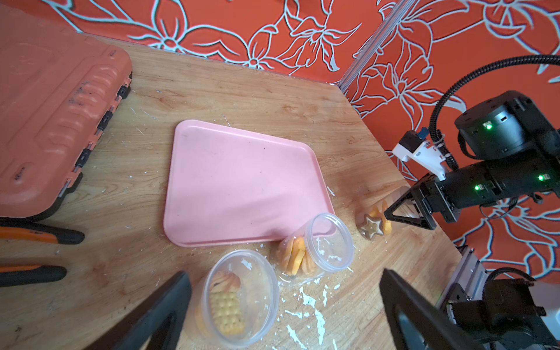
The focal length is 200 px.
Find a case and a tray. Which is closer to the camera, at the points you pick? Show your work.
Case: pixel (67, 74), depth ≈ 25.3 cm
Tray: pixel (248, 190), depth ≈ 35.6 cm
Compare the depths: 25.3 < 35.6
Closer: case
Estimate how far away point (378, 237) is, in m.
0.456
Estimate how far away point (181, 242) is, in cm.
26.4
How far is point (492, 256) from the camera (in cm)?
60.4
